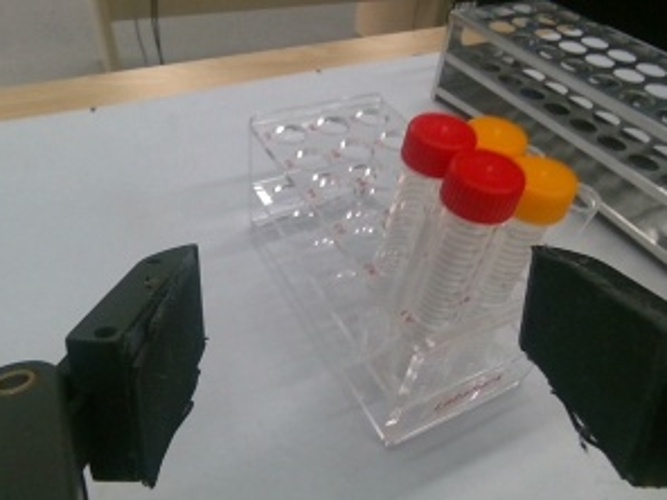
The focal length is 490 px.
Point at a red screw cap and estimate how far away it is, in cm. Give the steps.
Location: (440, 136)
Edge pixels: (408, 165), (458, 119)
Apparent span = sqrt((458 - 408)^2 + (165 - 119)^2) = 68 px
Physical span ≈ 2.1 cm
Depth = focal length * physical span / apparent span = 490 * 2.1 / 68 = 15.1 cm
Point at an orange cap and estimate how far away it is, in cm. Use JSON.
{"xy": [544, 203], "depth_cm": 13.7}
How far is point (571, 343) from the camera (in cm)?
8.8
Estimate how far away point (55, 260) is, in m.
0.267
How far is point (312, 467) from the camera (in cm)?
19.8
